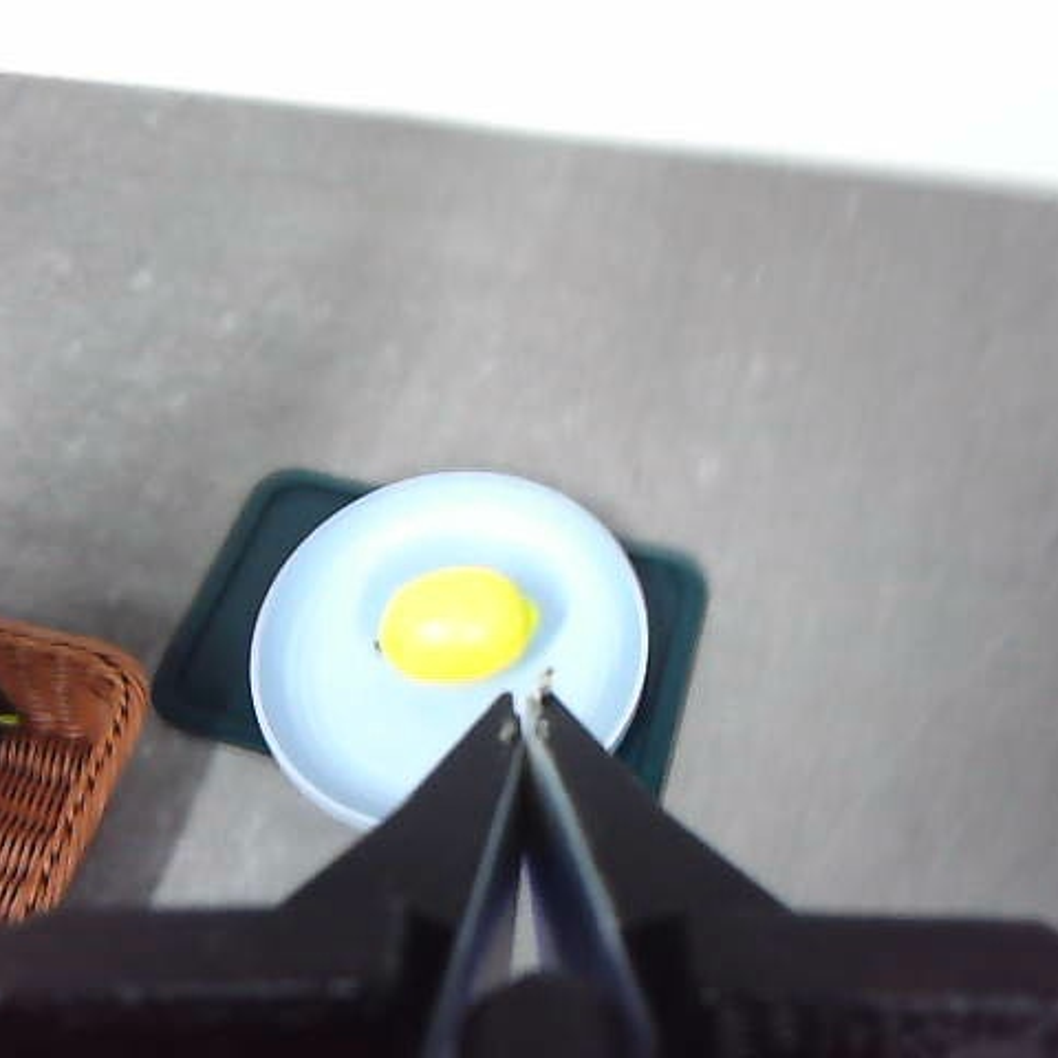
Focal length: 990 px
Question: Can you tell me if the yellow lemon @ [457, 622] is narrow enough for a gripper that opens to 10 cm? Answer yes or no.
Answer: yes

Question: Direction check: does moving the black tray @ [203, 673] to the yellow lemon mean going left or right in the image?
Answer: right

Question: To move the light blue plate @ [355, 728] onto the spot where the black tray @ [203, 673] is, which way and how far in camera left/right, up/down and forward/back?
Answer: 8.6 cm to the left; 2.4 cm up; 2.7 cm forward

